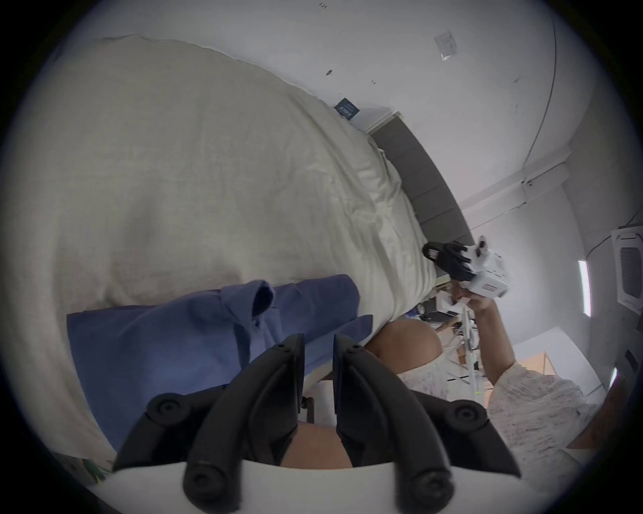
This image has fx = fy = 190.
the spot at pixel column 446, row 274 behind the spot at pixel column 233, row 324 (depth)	75.6 cm
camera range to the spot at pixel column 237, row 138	30.4 cm
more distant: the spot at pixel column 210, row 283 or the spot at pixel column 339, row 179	the spot at pixel column 339, row 179
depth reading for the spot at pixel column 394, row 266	61.2 cm
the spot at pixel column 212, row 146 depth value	25.5 cm
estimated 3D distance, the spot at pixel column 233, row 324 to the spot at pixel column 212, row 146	29.1 cm
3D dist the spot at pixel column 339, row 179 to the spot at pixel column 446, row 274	82.8 cm
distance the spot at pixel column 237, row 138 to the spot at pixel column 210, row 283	28.7 cm
